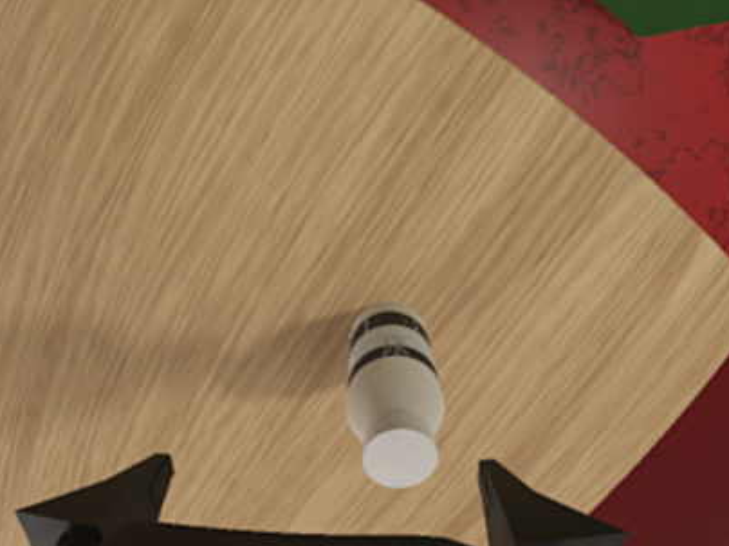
Tell the distance of the fingers tips to the bottle located at (394, 395). Roughly is fine.
Answer:
Roughly 3 inches.
Identify whether the end effector should move up or down in the wrist image to point at pixel (585, 496).
Answer:
Down, in the camera frame.
After going 10 inches forward, am I still short of pixel (585, 496)? Return a boolean.
Answer:
False
Is pixel (585, 496) to the gripper's left or to its right?
Answer:
That's right.
